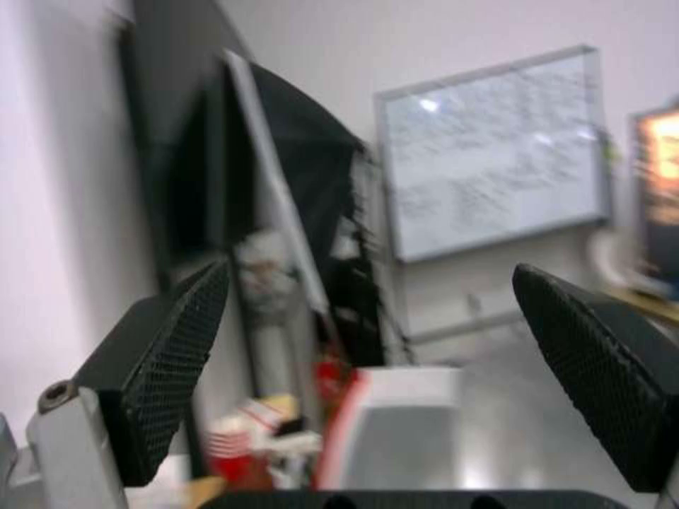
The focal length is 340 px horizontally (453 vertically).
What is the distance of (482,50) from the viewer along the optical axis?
2.32 metres

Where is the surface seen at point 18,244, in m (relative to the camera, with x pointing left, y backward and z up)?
(0.614, -0.649, 0.016)

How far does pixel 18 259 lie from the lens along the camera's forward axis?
0.65 metres

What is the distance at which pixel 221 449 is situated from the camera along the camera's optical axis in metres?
0.60

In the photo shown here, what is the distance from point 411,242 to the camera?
2421 mm

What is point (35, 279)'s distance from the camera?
0.66 m

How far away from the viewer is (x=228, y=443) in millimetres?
609

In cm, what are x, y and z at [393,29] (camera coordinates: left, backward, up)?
(-35.1, -224.2, 111.8)

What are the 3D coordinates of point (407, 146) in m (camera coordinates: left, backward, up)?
(-0.456, -2.338, 0.559)

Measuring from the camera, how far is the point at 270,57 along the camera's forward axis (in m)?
2.28

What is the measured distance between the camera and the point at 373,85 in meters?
2.28

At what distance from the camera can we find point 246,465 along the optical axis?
22.27 inches

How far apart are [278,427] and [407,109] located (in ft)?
6.58
